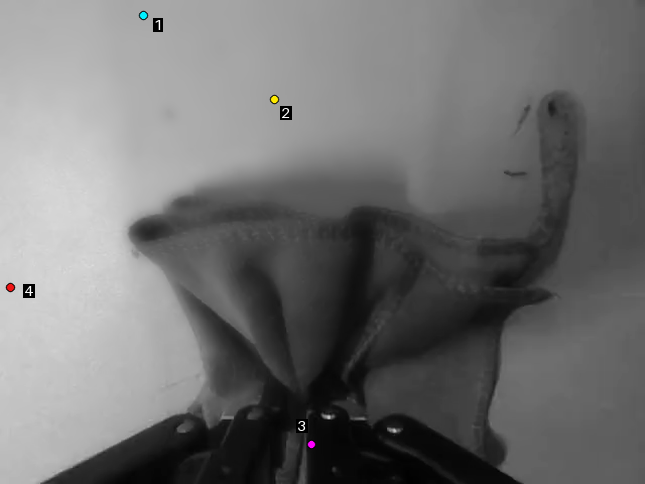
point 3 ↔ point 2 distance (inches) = 4.1
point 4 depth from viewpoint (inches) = 6.3
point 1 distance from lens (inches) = 4.8
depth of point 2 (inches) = 5.1
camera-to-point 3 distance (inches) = 3.7
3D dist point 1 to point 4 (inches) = 4.8
